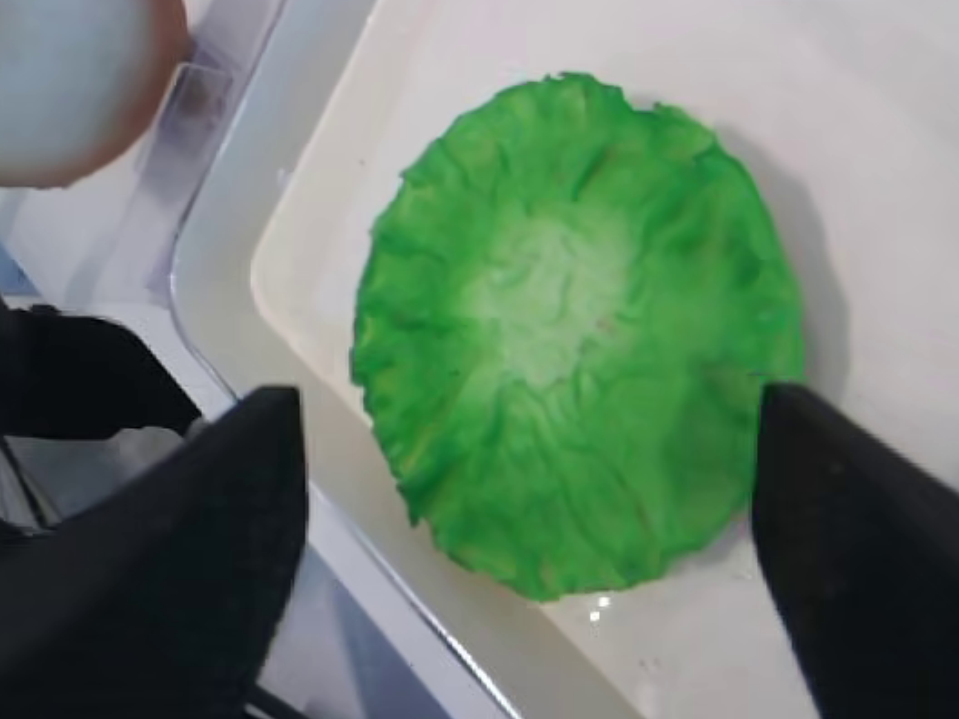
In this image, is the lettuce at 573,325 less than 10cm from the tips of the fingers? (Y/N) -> Y.
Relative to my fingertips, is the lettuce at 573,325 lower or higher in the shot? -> Higher.
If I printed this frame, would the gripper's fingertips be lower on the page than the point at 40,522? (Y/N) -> N.
